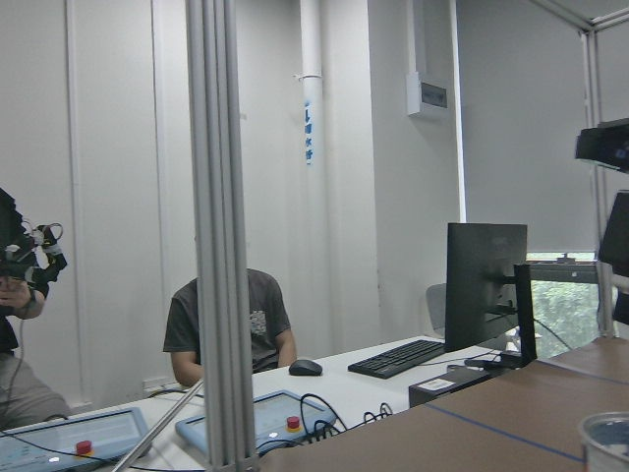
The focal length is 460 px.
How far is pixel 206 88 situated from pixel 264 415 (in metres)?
0.720

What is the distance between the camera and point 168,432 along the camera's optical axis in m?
0.991

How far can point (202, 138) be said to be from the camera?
1.956 ft

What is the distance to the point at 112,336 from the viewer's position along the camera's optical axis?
89.40 inches

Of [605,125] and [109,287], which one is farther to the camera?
[109,287]

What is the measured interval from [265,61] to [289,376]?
2095 millimetres

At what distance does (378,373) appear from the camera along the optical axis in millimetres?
1343

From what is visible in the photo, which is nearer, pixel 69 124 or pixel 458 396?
pixel 458 396

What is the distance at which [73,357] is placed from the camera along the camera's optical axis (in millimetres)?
2162

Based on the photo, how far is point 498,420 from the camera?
0.774 metres

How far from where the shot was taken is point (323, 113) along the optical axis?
2.765 m

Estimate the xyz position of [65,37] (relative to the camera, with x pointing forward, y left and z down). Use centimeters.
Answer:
(222.3, 121.9, -98.0)

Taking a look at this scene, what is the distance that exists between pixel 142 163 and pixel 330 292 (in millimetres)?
1274

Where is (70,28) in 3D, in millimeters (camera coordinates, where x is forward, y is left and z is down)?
(2236, 1202, -1034)

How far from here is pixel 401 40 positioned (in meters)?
2.699

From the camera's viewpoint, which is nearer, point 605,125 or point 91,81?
point 605,125

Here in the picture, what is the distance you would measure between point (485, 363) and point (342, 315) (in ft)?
4.681

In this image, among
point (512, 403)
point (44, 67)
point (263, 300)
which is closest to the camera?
point (512, 403)

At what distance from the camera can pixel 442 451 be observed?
67.0 centimetres

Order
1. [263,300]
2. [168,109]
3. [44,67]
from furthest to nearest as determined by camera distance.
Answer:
[168,109] > [44,67] > [263,300]

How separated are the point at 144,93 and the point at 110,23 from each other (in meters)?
0.382

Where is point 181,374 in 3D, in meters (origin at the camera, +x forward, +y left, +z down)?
(1.667, 0.487, 0.498)

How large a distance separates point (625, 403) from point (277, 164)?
90.45 inches
